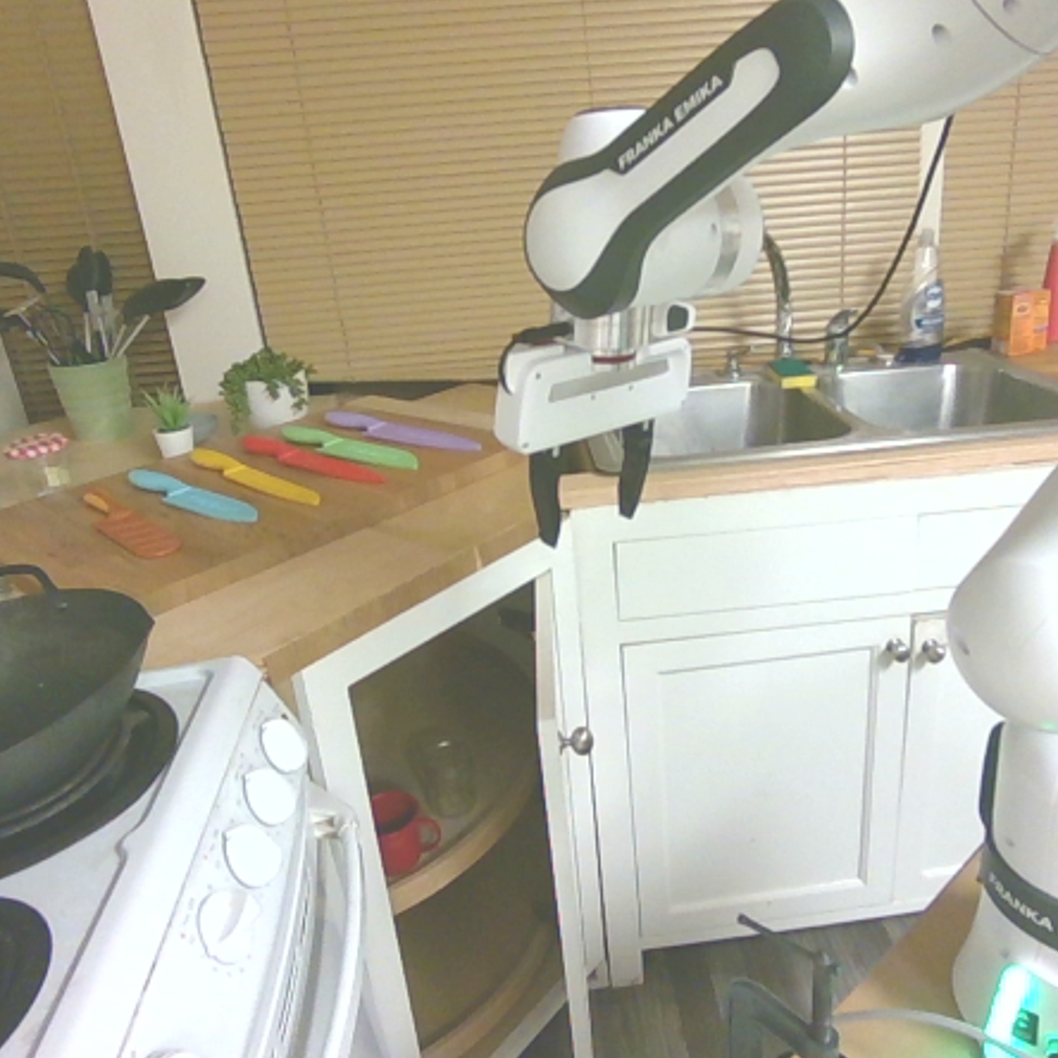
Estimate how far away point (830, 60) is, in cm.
48.6
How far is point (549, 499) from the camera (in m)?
0.81
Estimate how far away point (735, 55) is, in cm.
51.2
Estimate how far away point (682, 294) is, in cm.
66.6
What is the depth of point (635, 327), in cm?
75.6
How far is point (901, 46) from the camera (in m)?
0.48
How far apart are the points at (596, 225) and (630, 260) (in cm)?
3.0
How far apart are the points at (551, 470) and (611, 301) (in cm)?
21.1
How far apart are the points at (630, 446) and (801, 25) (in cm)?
42.6
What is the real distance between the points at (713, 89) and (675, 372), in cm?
34.2
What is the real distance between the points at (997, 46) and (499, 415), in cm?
42.8
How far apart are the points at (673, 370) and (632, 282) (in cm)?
23.4
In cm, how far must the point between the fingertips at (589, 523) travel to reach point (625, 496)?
4.4
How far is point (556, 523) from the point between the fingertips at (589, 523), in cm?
5.4
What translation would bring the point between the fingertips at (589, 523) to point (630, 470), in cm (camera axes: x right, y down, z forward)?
3.7, -4.8, 0.0
